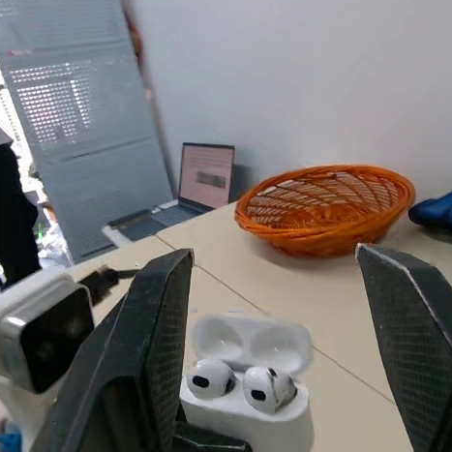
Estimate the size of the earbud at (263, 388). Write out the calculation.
True size ~ 1.8 cm
Edge pixels: (243, 380), (291, 399)
Size in pixels = sqrt((291 - 243)**2 + (399 - 380)**2) = 52 px
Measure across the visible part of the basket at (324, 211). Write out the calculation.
True size ~ 24.5 cm
Edge pixels: (236, 211), (405, 211)
Size in pixels = 405 - 236 = 169 px
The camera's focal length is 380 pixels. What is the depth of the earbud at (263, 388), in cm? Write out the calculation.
Depth = focal length * true size / size in pixels = 380 * 1.8 / 52 = 13.2 cm
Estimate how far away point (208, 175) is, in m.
1.11
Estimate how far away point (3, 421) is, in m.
0.21
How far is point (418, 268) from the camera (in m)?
0.08
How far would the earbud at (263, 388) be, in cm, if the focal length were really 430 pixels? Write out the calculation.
Depth = focal length * true size / size in pixels = 430 * 1.8 / 52 = 14.9 cm
